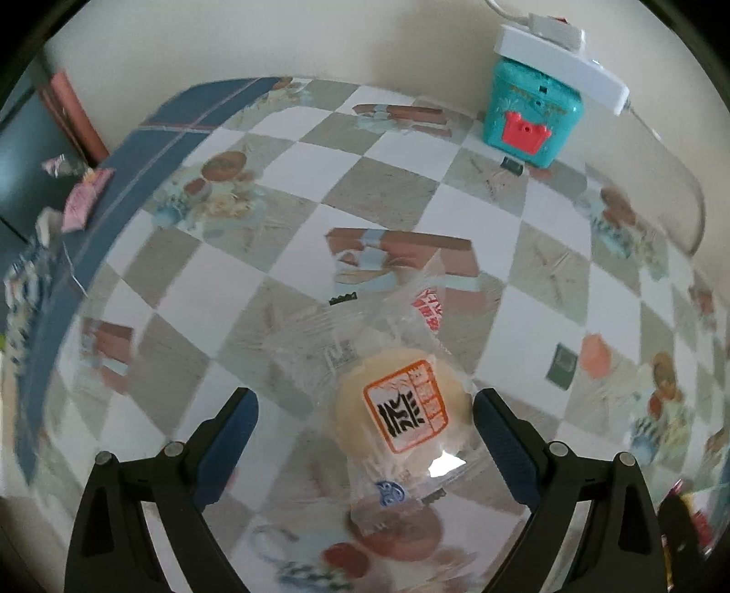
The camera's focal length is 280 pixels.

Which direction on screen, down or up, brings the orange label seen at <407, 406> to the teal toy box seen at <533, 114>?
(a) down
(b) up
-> (b)
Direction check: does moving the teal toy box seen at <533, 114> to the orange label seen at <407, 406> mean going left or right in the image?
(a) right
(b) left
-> (b)
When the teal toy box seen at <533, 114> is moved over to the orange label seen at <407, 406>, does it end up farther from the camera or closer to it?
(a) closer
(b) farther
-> (a)
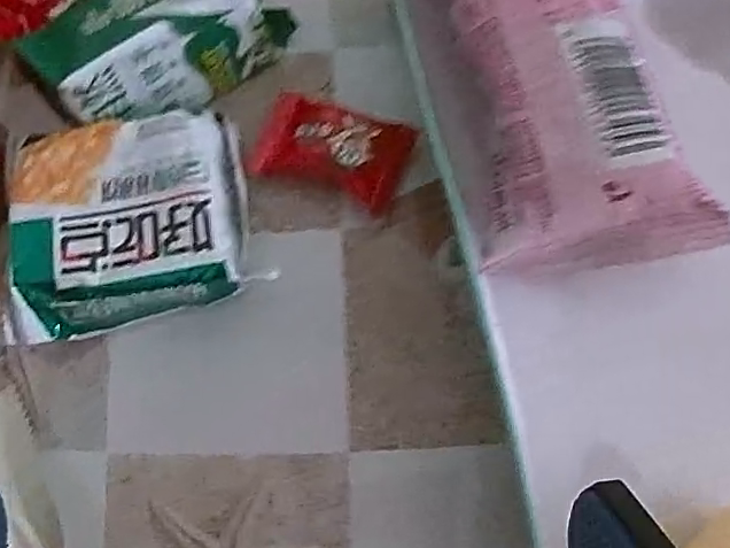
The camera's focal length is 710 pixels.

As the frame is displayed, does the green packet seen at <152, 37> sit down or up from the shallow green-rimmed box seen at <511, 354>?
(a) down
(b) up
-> (b)
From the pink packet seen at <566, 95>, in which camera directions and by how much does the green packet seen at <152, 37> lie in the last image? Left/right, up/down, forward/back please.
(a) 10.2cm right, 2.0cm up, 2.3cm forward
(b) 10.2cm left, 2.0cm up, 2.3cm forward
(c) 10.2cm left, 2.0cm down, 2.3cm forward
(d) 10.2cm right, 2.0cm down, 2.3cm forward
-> (b)
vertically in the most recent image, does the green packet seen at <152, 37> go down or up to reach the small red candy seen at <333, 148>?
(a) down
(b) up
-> (a)
